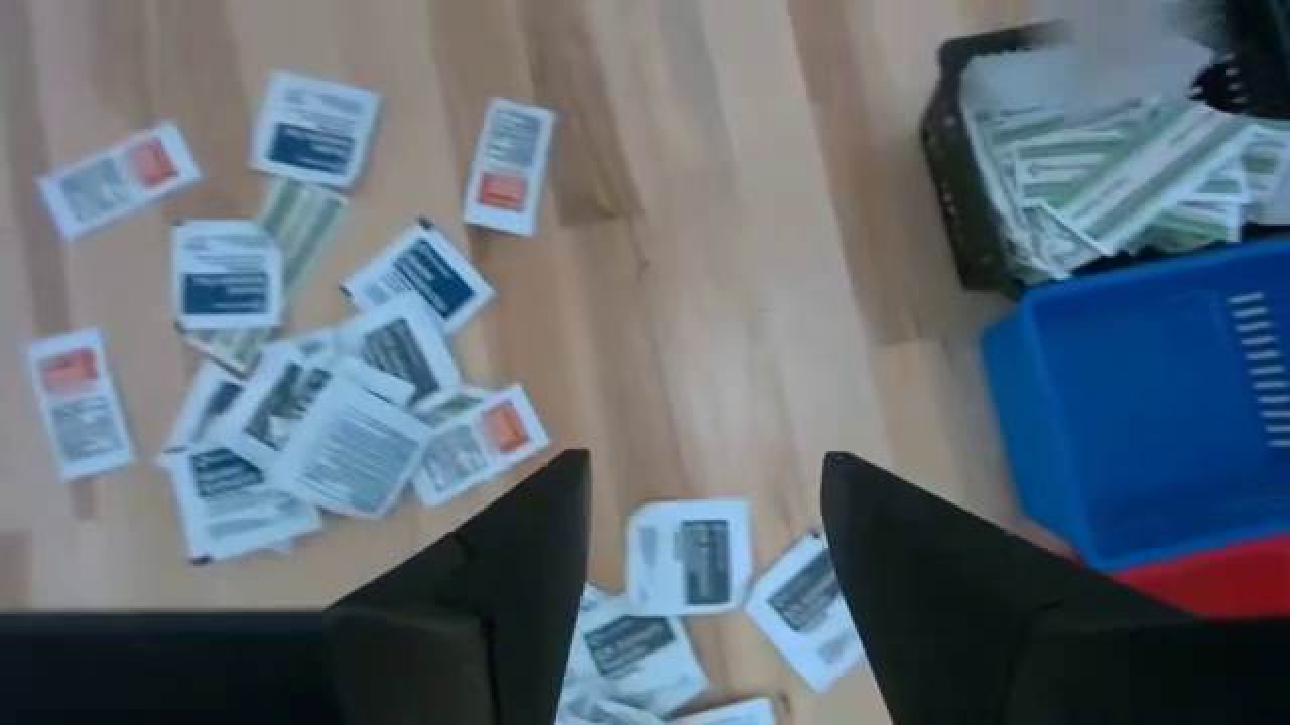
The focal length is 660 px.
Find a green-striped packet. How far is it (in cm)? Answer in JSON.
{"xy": [1194, 137], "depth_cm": 27.6}
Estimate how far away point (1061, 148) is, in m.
0.280
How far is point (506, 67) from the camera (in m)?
0.313
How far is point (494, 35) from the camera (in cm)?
31.4
